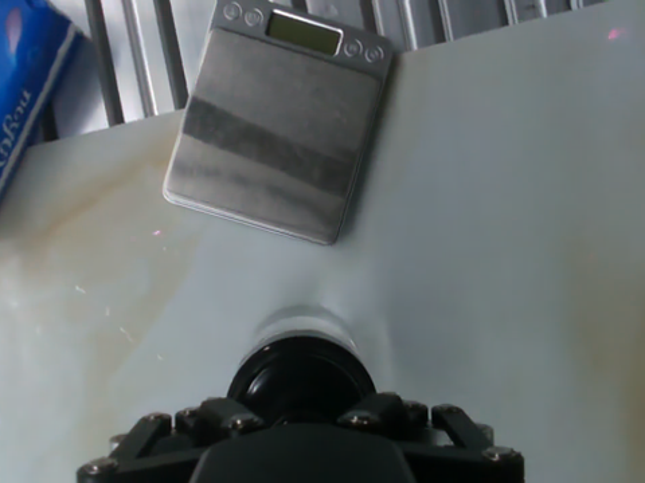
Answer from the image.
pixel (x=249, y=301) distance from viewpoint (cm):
35.7
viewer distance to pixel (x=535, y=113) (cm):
36.2
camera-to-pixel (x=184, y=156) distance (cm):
34.1
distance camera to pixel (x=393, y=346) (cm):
36.0
